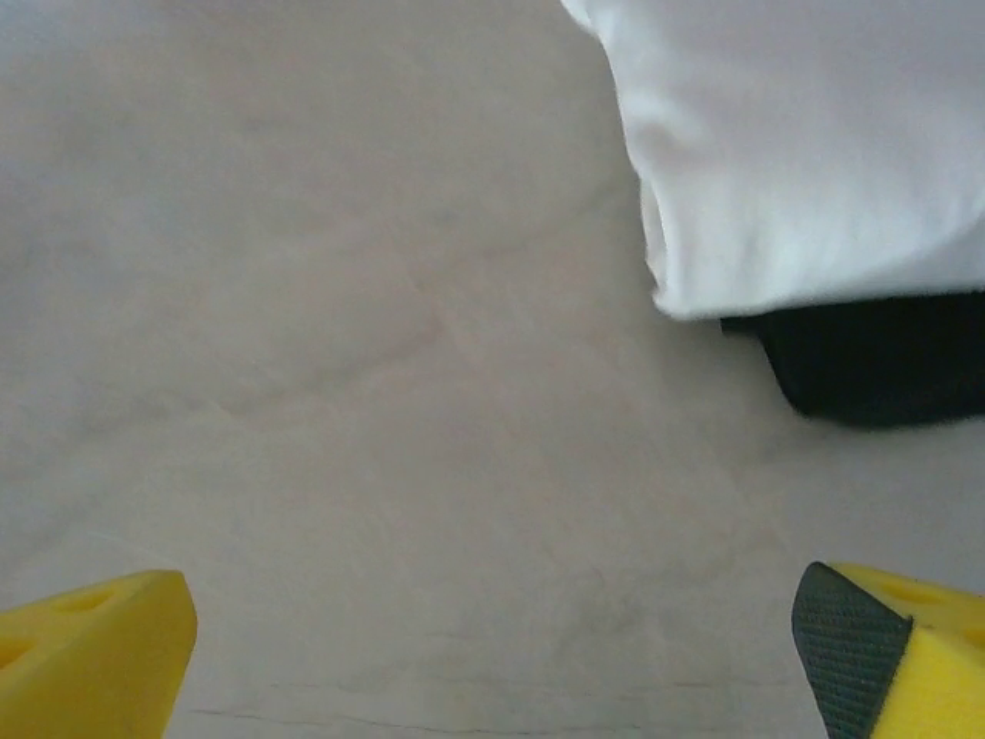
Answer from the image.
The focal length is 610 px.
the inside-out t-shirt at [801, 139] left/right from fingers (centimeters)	right: 8.1
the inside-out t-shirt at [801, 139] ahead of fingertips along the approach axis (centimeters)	10.1
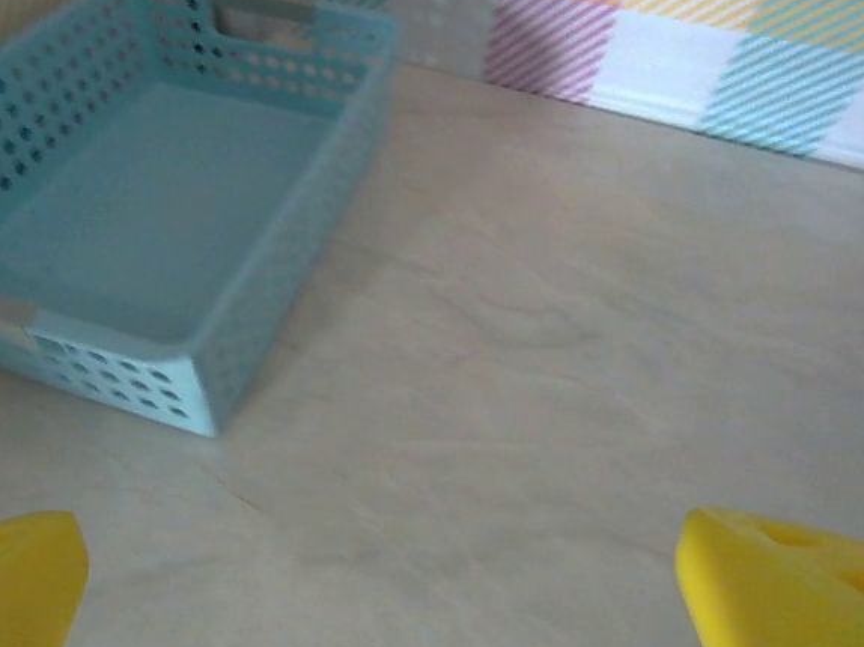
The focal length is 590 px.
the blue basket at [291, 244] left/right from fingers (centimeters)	left: 3.9
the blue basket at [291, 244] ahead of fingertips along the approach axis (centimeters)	19.6
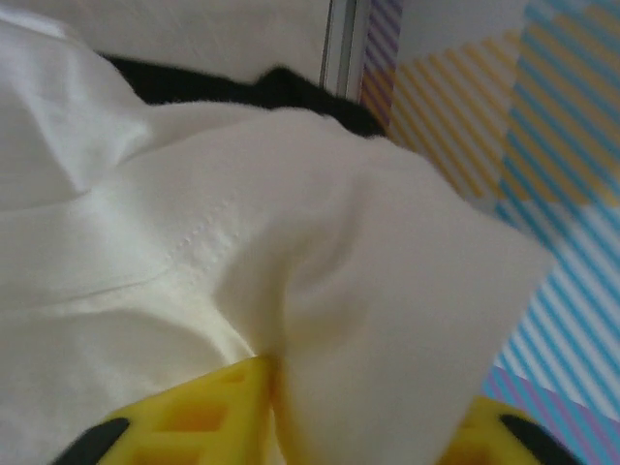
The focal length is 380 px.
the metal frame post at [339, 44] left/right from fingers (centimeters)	right: 1.8
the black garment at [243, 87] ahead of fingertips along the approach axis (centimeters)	12.4
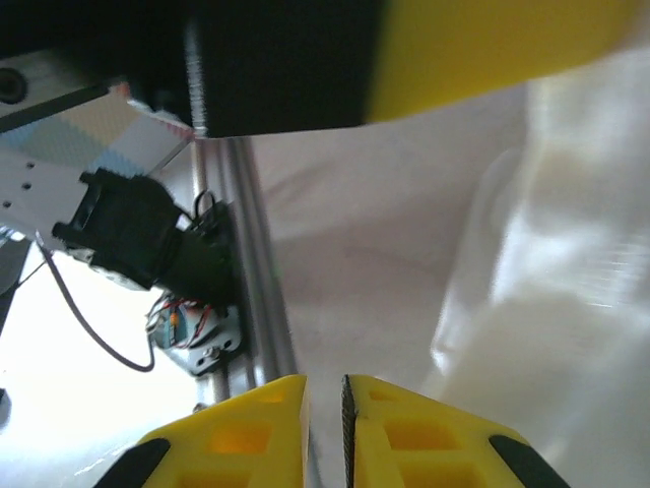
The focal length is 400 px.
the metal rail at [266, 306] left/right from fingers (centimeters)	left: 5.1
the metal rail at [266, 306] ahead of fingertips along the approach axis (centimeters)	23.0
